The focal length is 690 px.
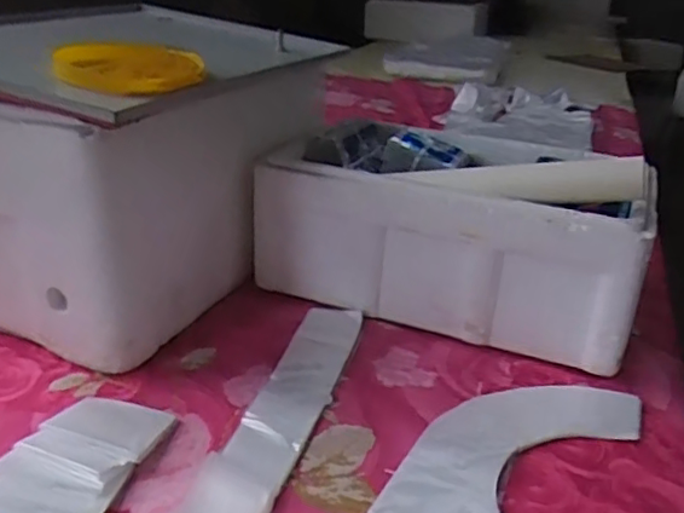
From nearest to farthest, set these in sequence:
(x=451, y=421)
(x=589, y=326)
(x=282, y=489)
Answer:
1. (x=282, y=489)
2. (x=451, y=421)
3. (x=589, y=326)

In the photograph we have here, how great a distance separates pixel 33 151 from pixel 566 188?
0.457 meters

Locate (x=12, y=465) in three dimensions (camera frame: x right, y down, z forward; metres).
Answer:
(-0.236, 0.149, 0.492)

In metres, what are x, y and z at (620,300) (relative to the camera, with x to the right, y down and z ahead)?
(0.250, 0.040, 0.616)

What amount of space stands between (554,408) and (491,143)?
365 mm

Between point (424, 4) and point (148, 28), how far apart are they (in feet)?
6.766

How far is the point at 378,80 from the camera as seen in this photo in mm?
1824

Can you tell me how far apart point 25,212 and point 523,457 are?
453 millimetres

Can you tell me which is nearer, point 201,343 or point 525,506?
point 525,506

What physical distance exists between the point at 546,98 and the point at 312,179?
132.2 centimetres

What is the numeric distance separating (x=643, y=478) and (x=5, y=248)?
0.561m

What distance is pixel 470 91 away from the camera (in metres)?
1.633

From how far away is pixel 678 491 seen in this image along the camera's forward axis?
537 millimetres

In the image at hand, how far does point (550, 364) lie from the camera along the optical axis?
0.666 m

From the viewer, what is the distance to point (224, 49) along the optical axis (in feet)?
2.802

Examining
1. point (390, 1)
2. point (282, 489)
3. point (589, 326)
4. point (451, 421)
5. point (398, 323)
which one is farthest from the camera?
point (390, 1)

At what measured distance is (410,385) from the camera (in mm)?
636

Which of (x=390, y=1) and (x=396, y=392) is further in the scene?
(x=390, y=1)

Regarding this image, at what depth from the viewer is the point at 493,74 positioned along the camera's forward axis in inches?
81.67

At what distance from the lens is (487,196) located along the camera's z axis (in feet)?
2.103

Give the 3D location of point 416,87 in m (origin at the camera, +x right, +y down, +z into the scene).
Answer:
(0.194, -0.439, 1.791)

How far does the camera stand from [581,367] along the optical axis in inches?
25.97

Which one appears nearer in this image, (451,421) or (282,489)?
(282,489)
